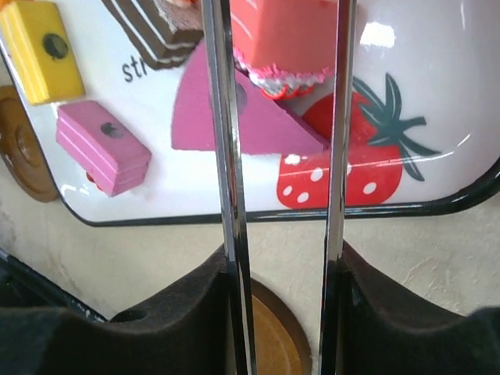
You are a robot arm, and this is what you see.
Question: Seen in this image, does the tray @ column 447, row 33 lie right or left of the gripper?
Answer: right

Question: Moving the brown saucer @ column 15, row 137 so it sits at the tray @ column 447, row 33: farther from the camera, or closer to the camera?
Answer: closer

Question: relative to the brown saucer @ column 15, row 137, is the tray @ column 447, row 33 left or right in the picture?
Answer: right

